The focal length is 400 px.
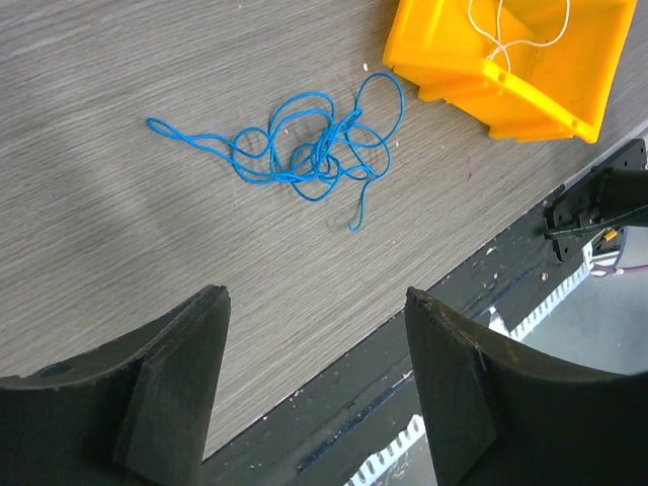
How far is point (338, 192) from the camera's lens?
0.292 meters

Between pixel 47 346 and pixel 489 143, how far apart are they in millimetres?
369

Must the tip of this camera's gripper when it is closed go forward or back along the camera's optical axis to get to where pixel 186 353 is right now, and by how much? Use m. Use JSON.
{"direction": "back", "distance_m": 0.048}

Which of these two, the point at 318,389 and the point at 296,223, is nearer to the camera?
the point at 296,223

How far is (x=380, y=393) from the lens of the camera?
0.340 metres

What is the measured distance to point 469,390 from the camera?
8.6 cm

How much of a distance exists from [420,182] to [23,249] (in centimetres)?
27.2

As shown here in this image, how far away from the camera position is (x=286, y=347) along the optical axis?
288 mm

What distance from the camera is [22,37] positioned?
0.192 meters

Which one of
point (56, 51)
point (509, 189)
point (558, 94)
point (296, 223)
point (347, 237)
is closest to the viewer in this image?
point (56, 51)

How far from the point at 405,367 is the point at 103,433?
0.315 metres

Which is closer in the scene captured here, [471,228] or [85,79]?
[85,79]

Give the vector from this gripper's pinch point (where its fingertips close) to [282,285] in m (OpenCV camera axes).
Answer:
(-0.026, 0.010, 0.131)

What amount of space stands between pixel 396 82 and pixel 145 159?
188mm

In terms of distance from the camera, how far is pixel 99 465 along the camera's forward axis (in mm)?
66

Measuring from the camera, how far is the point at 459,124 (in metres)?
0.341

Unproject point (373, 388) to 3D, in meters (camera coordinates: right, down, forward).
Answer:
(0.041, 0.121, 0.335)

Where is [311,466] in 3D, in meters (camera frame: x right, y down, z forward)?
(-0.011, 0.174, 0.311)

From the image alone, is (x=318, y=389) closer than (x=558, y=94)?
Yes

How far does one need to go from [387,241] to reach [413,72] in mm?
127

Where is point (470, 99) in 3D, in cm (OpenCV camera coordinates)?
(11.1, -11.1, 30.3)

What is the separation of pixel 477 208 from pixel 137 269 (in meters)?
0.290

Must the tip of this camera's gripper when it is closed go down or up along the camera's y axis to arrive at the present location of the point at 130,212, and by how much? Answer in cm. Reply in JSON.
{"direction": "up", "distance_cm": 3.7}

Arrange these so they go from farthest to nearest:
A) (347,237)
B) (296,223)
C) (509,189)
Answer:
(509,189) → (347,237) → (296,223)

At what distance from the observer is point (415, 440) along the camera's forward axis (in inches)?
14.43

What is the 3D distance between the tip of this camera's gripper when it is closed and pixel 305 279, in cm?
14.0

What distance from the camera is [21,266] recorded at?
204 mm
